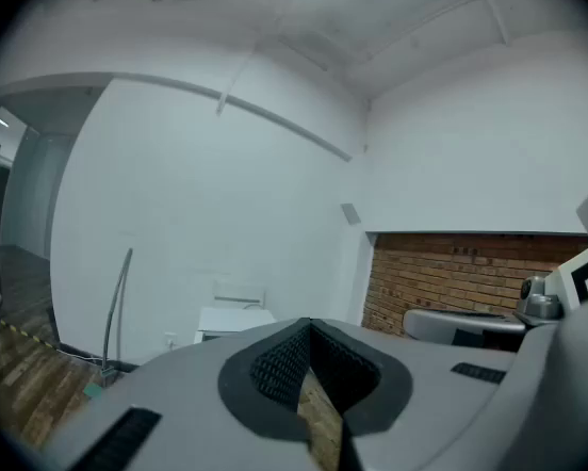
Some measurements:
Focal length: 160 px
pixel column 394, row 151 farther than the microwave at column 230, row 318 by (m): 0.40
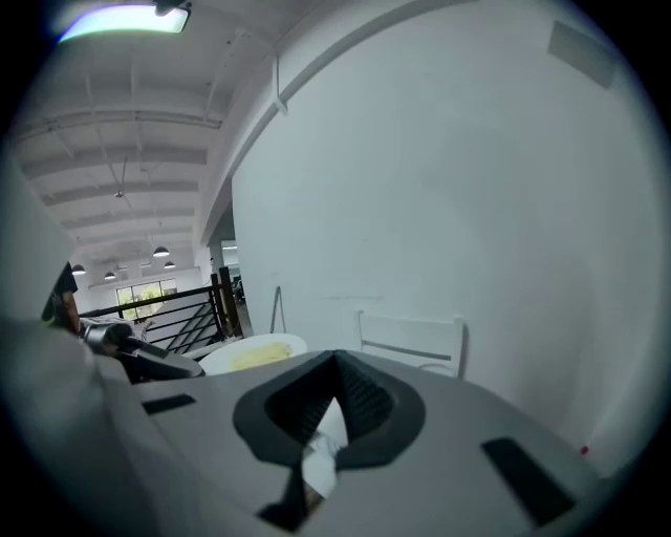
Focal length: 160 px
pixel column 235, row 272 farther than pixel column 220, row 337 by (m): 2.52
